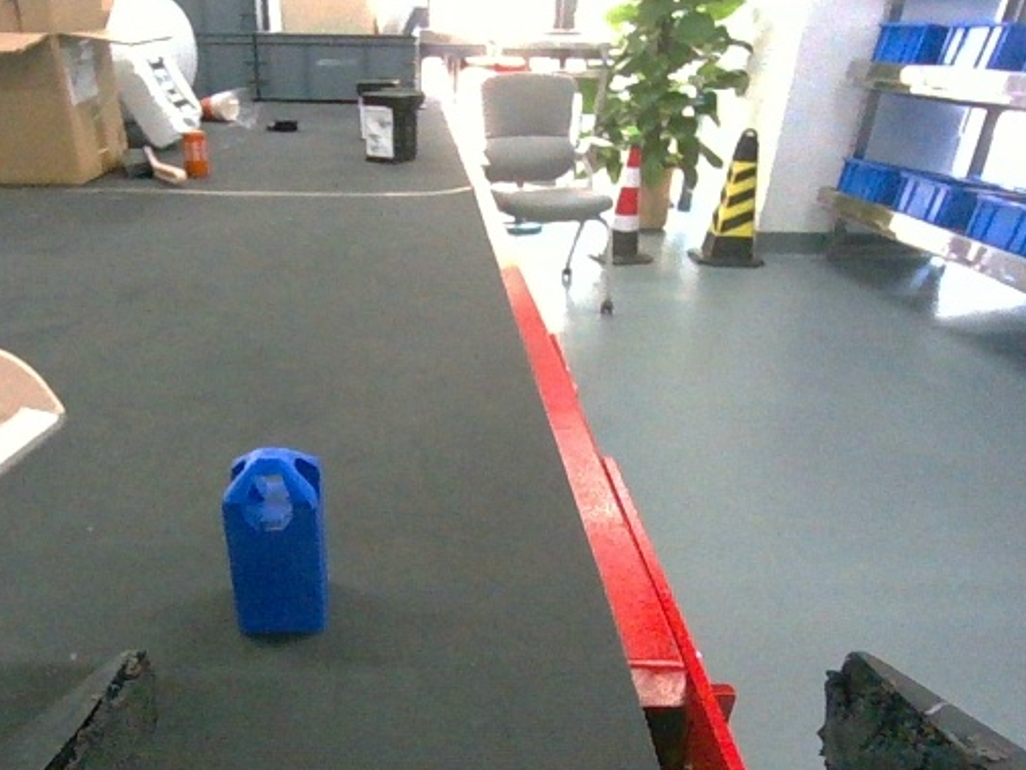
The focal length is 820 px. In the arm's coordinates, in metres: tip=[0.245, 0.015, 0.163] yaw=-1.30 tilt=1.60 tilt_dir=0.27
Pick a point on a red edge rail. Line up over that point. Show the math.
Red edge rail: pixel (599, 522)
Spot straight below the gripper: below the image
Error right in the image ≈ 0.107 m
Error up in the image ≈ 0.379 m
Image right, in the arm's axes = (cos(yaw), sin(yaw)) = (cos(-1.30), sin(-1.30)) = (0.267, -0.964)
Image up, in the arm's axes = (-sin(yaw), cos(yaw)) = (0.964, 0.267)
Move = error right * image right + error up * image up = 0.107 * (0.267, -0.964) + 0.379 * (0.964, 0.267) = (0.394, -0.002) m
New position = tip + move = (0.245, 0.015) + (0.394, -0.002) = (0.639, 0.013) m
Length of the move = sqrt(0.394^2 + (-0.002)^2) = 0.394 m
Lined up before moving (within 0.02 m)? 0.394 >= 0.02, so no
